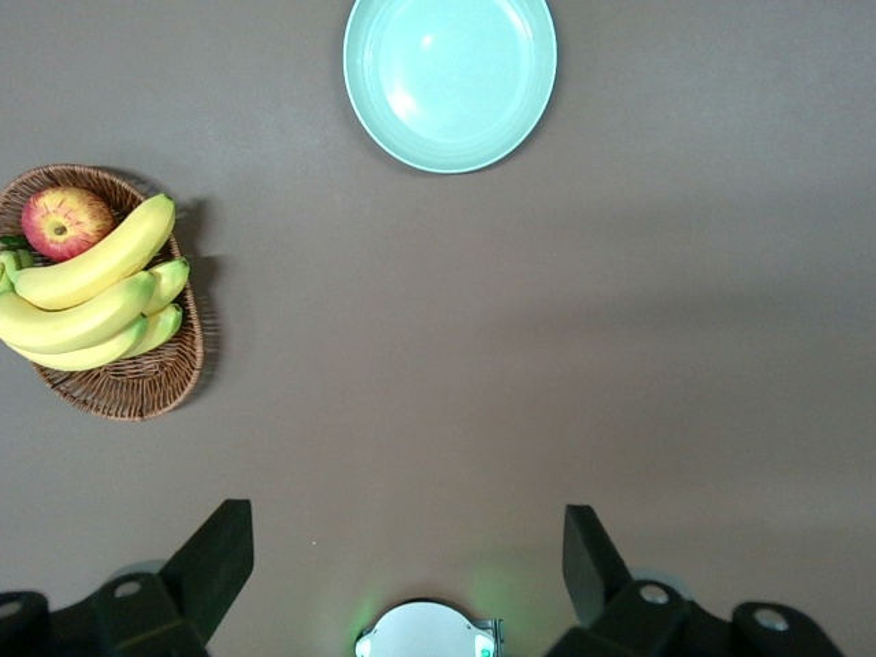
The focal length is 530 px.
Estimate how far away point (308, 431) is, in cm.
63.5
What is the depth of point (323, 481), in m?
0.656
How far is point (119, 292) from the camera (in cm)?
49.4
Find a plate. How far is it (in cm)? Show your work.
Pixel: (448, 78)
Endpoints: (346, 86), (552, 86)
Apparent size = 552 - 346 = 206 px
True size ≈ 19.3 cm
Depth = focal length · true size / apparent size = 530 · 19.3 / 206 = 49.7 cm
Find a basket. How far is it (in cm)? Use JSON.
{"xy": [144, 386], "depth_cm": 60.4}
